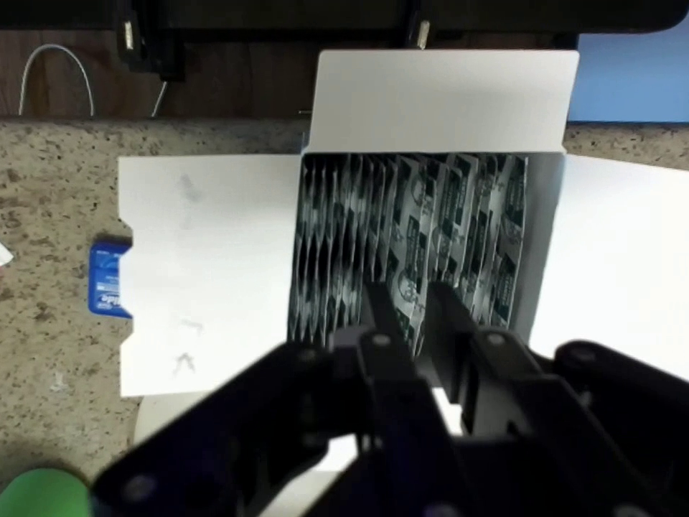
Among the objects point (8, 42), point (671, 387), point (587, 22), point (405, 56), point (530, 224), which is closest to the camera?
point (671, 387)

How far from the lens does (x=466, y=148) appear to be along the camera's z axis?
0.20m

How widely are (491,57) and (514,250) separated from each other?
9.0cm

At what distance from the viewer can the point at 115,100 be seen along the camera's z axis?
1086mm

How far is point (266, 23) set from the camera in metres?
0.39

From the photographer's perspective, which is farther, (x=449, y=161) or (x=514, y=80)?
(x=449, y=161)

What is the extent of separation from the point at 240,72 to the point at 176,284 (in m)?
1.01

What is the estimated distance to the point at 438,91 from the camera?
192 mm

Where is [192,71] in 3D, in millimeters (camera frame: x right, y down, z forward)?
(-322, -397, 1099)

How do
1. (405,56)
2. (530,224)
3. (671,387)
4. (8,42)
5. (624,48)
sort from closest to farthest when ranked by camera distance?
1. (671,387)
2. (405,56)
3. (530,224)
4. (624,48)
5. (8,42)

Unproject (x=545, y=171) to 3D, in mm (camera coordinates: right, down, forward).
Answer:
(83, -36, 225)

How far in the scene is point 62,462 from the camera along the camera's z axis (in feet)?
1.29

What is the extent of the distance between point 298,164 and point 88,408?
0.29 m

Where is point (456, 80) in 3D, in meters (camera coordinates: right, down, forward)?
(0.039, -0.064, 0.191)

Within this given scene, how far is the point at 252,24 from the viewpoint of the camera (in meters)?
0.39

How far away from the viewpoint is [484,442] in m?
0.10

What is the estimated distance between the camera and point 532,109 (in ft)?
0.65

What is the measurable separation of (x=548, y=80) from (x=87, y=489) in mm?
419

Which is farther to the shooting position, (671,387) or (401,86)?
(401,86)

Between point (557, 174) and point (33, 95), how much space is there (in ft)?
3.86

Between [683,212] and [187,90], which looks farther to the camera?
[187,90]

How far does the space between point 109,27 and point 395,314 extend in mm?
351

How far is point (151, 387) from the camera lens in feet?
0.65
